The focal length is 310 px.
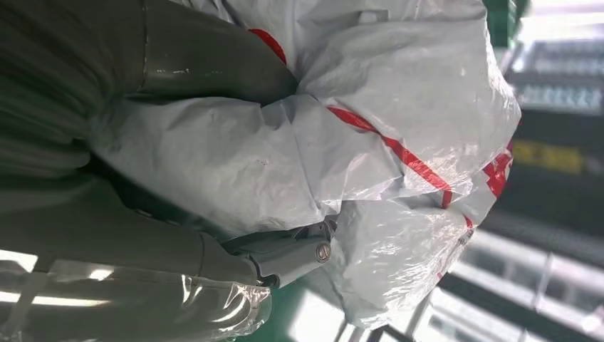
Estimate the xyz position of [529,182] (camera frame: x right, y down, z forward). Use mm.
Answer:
(225, 7, 299)

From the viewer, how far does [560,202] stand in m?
0.278

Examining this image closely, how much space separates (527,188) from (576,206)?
0.039m

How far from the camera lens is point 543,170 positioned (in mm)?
299

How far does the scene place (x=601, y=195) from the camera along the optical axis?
0.267 m

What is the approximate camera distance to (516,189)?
0.301 meters

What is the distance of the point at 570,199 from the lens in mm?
275

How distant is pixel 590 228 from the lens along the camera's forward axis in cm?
25.8

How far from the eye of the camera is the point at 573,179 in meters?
0.283

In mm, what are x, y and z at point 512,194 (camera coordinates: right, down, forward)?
(209, 20, 300)

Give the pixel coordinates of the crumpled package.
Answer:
(399, 121)

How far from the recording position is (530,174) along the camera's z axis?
303 mm
